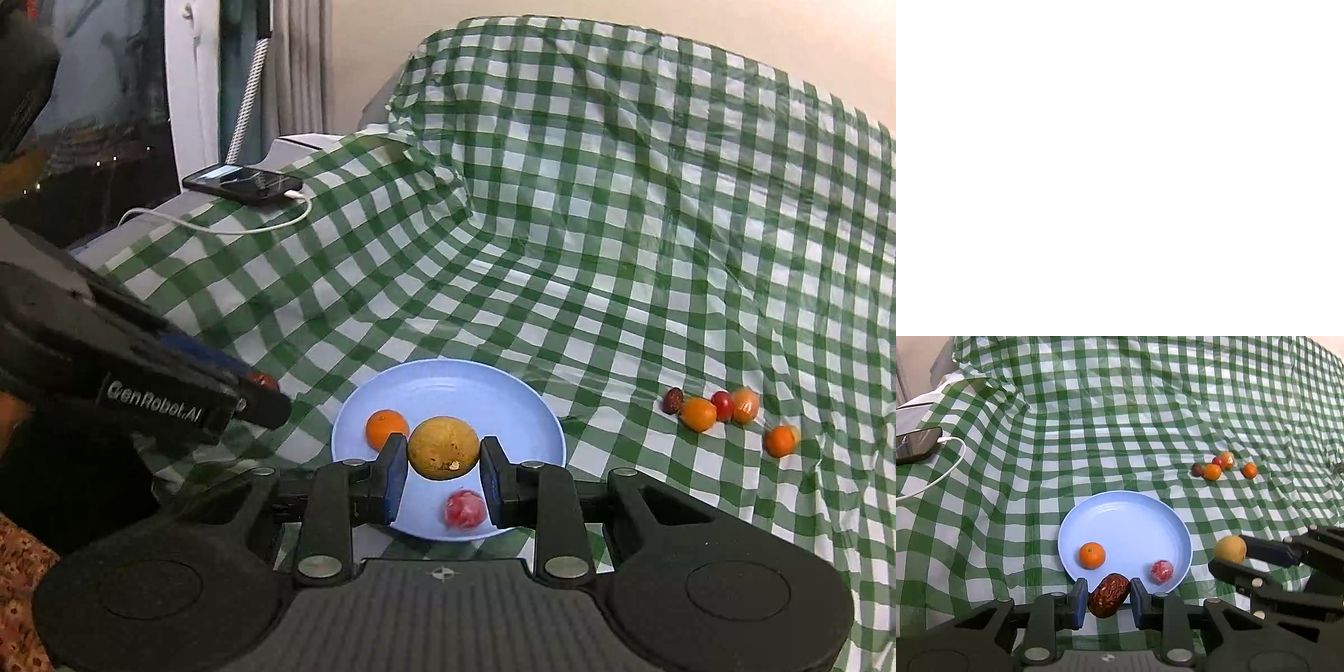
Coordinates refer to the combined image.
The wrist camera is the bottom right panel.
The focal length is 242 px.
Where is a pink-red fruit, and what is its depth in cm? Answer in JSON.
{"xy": [1162, 570], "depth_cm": 32.0}
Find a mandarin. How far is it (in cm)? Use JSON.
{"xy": [1092, 556], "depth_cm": 32.8}
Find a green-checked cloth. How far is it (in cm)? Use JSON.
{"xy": [1117, 415], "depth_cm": 60.7}
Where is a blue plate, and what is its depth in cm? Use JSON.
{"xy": [1127, 519], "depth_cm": 40.0}
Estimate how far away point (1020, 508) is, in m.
0.395
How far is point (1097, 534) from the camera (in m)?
0.378
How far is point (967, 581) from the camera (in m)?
0.248
